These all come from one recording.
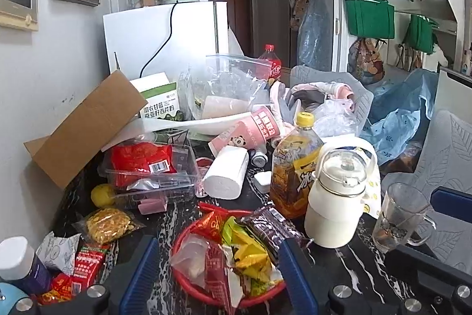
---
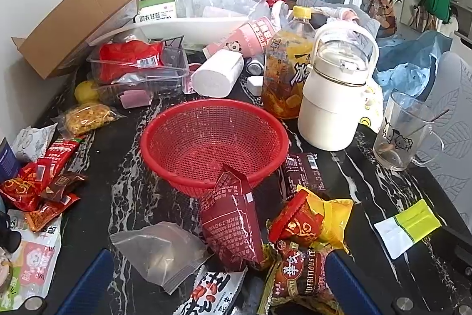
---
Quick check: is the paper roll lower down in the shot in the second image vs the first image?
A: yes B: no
B
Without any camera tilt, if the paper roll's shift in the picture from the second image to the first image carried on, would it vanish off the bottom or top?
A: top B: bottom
B
